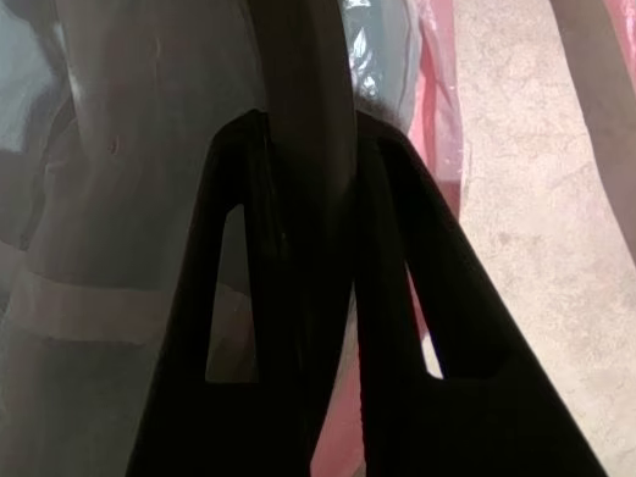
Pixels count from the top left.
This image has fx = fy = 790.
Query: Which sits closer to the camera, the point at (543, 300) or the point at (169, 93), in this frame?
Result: Going with the point at (169, 93).
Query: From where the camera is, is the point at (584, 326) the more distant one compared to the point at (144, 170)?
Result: yes
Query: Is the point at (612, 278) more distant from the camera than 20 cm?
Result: yes
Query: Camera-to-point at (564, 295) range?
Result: Close to 43.4 cm.
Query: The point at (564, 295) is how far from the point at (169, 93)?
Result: I'd say 35.2 cm.
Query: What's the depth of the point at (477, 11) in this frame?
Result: Around 39.8 cm.
